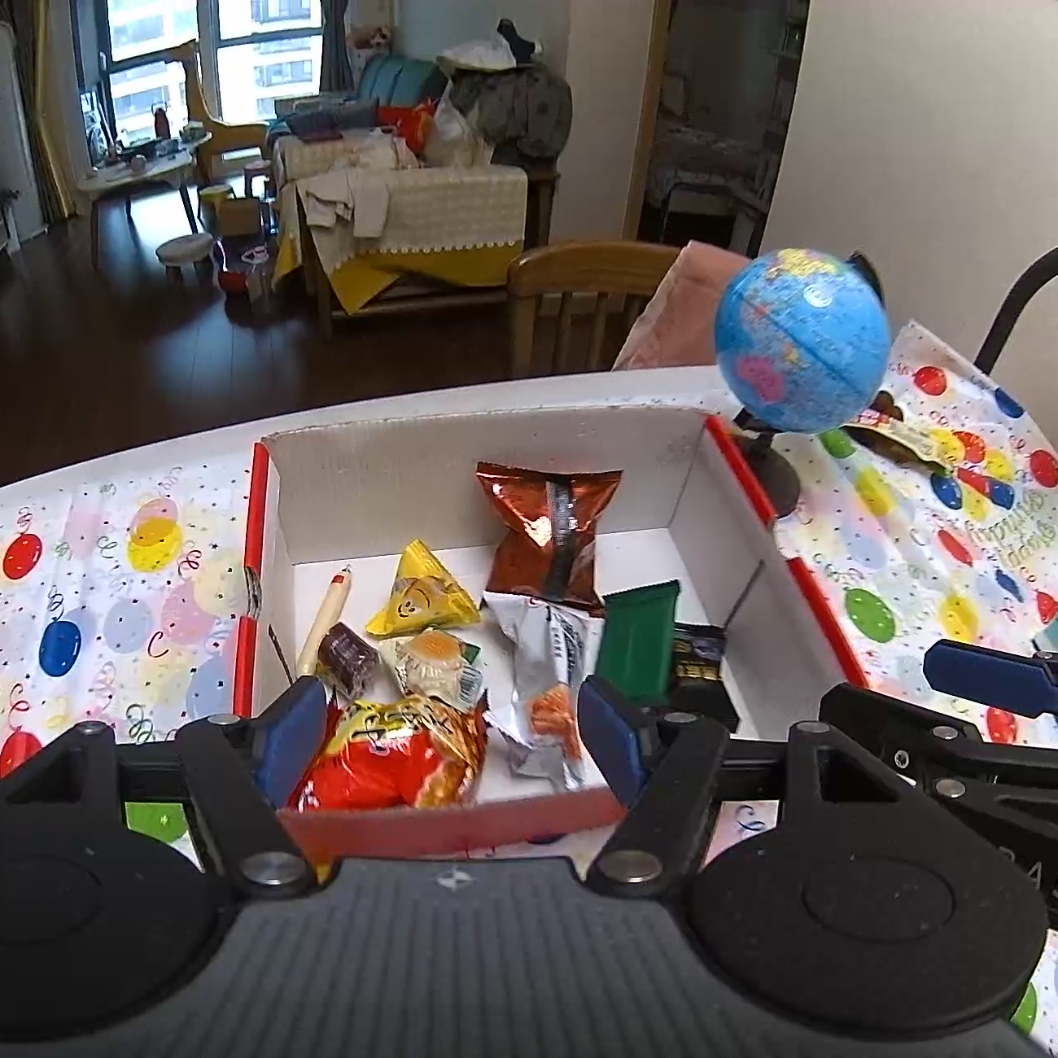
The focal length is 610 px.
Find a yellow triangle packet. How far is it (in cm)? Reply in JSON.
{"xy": [423, 603], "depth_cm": 35.9}
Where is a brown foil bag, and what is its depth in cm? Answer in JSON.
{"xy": [549, 530], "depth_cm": 35.6}
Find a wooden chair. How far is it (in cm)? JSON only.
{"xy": [595, 268], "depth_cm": 78.2}
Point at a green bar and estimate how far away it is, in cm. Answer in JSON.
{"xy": [639, 644], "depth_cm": 34.5}
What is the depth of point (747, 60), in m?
2.898
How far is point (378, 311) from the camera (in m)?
1.958
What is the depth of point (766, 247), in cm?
102.7
